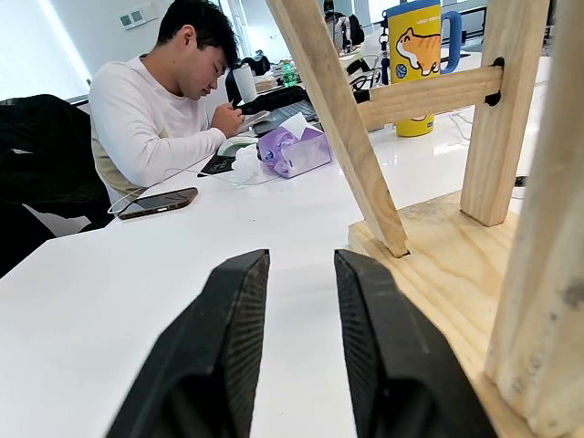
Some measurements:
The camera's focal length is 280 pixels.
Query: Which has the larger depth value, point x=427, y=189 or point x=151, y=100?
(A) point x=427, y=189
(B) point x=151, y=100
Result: B
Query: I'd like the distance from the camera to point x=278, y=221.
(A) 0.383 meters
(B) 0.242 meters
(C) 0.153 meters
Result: A
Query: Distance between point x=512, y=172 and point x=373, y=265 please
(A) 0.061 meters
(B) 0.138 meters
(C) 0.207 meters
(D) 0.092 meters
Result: C
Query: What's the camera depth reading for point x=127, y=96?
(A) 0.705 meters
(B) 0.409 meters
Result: A
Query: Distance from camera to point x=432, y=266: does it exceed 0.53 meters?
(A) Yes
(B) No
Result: B
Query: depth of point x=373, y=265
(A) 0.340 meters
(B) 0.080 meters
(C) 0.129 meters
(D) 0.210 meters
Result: B
